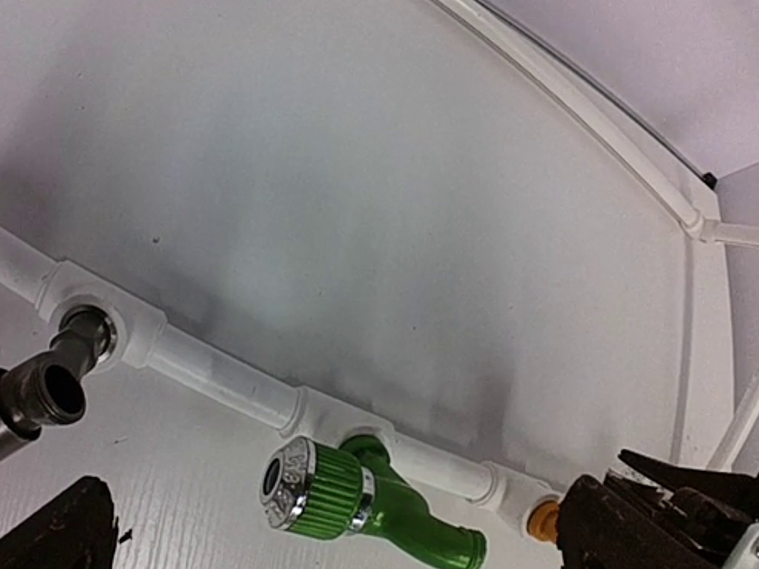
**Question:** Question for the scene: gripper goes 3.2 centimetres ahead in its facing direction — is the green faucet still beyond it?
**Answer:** Yes.

